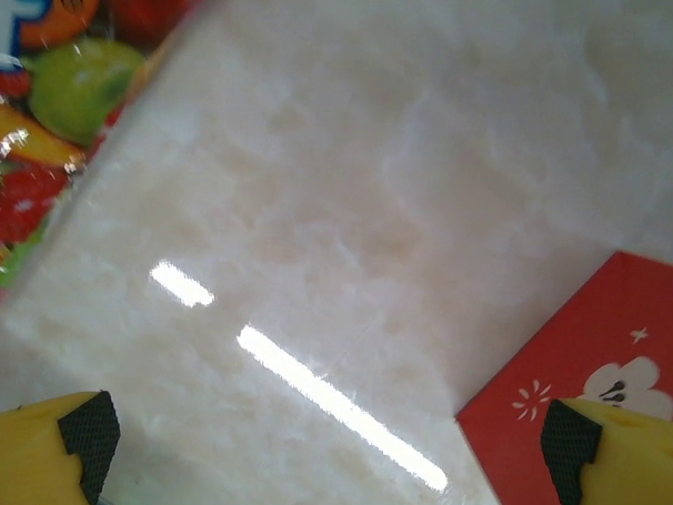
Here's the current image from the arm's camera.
How far does the spot at (89, 473) lie from the point of view of this shot?
3.3 in, roughly.
camera-to-spot at (84, 58) minus camera-to-spot at (663, 422)?
2.4 in behind.
Find the distance between the spot at (324, 197) and the camera.
Approximately 7.4 in.
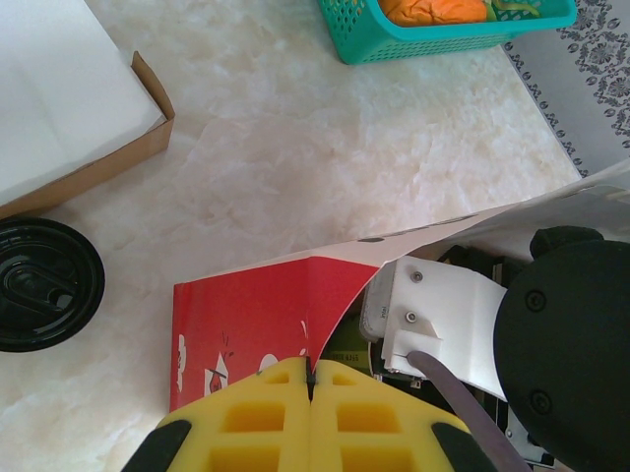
How far does the spot at (298, 50) lie from the point of view of this shot?
16.9 in, roughly.
Find the distance between the spot at (619, 357) and the camera.
Approximately 3.5 in.
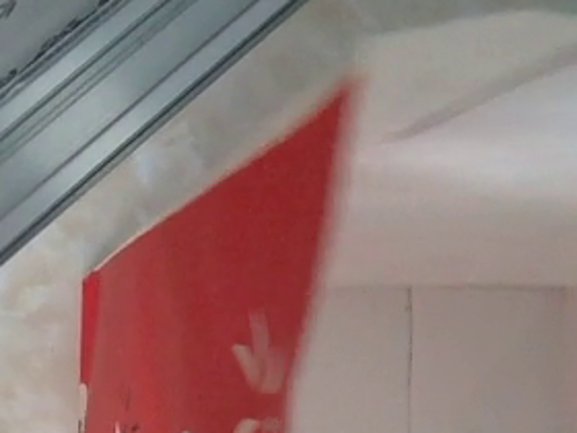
How far does the spot at (93, 153) lie from the point of view of this shot?
12.8 in, roughly.
Find the distance between the spot at (99, 182) and the camera.
Approximately 12.3 in.
